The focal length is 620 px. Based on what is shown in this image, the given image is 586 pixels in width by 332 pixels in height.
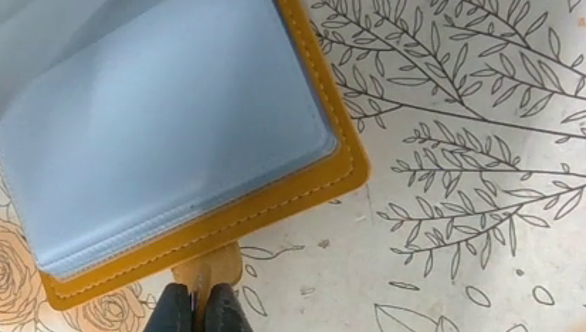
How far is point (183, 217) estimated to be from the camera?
16.0cm

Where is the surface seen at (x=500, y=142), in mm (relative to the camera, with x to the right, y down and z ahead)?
(51, -5, 163)

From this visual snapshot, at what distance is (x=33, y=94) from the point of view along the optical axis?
0.526 ft

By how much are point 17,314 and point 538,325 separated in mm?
160

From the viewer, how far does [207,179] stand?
15.8 centimetres

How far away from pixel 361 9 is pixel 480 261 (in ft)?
0.238

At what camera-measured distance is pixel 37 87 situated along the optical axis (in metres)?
0.160

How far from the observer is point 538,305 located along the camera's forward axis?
0.544 ft

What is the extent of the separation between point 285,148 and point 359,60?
3.2 centimetres

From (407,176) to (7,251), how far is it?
13.1 centimetres

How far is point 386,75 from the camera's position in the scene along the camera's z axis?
0.166 metres

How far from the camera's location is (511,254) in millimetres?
166

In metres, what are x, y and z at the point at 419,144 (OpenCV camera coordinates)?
(0.032, -0.005, 0.167)

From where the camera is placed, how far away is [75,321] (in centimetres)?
19.3

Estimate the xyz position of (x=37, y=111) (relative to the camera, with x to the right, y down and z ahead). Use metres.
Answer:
(-0.070, -0.015, 0.161)

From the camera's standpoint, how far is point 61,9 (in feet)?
0.516
